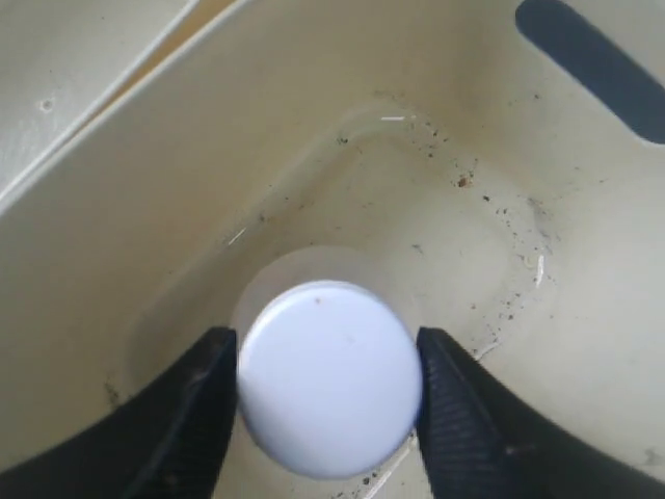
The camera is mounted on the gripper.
For a two-finger grasp, how wide is the bottle cap at column 330, row 375?
Options: 3.7 cm | 5.4 cm
3.7 cm
The bottle cap at column 330, row 375 — depth?
Options: 10.2 cm | 5.0 cm
10.2 cm
